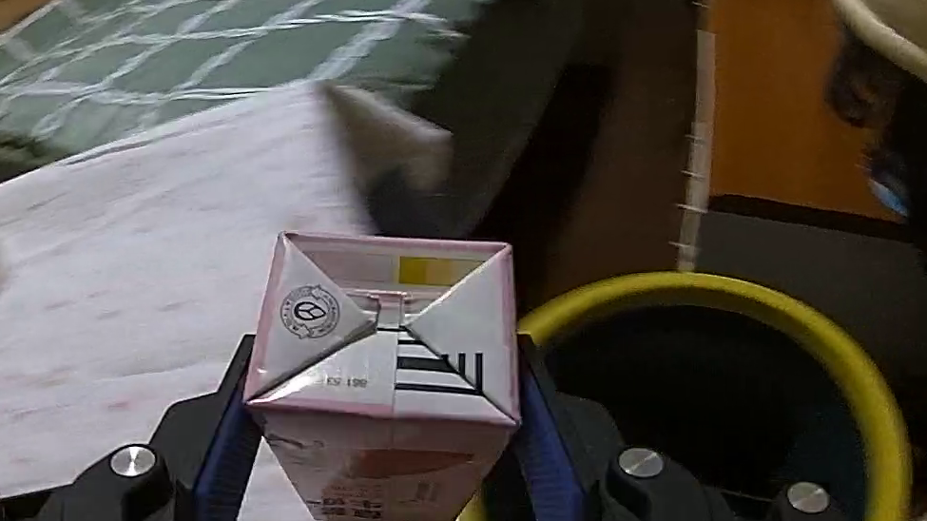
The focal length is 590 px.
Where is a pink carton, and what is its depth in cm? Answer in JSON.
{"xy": [381, 375], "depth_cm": 9.7}
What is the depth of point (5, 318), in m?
0.332
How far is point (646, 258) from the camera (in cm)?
131.2
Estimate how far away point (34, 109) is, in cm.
125.3
